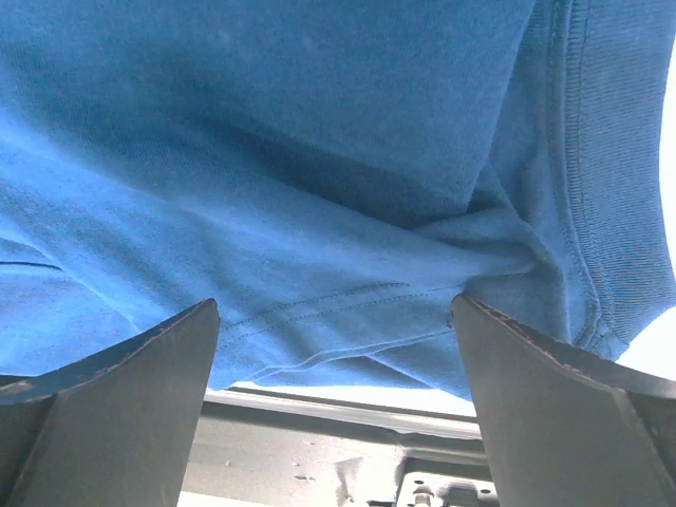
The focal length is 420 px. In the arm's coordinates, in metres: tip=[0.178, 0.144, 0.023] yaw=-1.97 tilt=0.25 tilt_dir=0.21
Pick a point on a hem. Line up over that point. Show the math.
Hem: at (349, 306)
Where the gripper would land: (339, 287)
Error right in the image ≈ 0.004 m
Error up in the image ≈ -0.009 m
Image right, in the arm's axes = (cos(yaw), sin(yaw)) = (cos(-1.97), sin(-1.97)) = (-0.389, -0.921)
Image up, in the arm's axes = (-sin(yaw), cos(yaw)) = (0.921, -0.389)
Move = error right × image right + error up × image up = 0.004 × (-0.389, -0.921) + (-0.009) × (0.921, -0.389) = (-0.010, 0.000) m
Goal = tip + move = (0.178, 0.144) + (-0.010, 0.000) = (0.168, 0.144) m
Distance to move = √((-0.010)² + 0.000²) = 0.010 m
Lined up already (within 0.02 m)? 0.010 < 0.02, so yes
